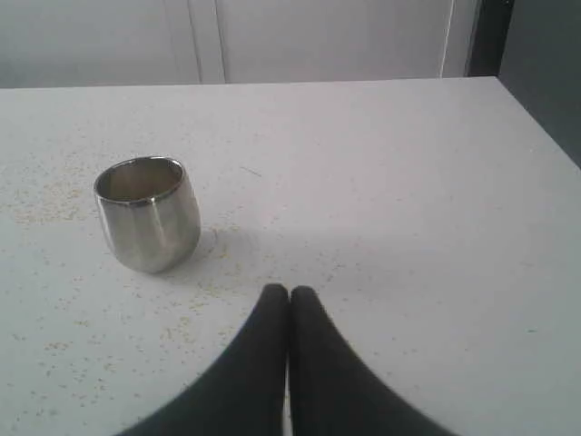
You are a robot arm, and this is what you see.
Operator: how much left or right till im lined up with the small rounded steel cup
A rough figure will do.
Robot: 98 mm left
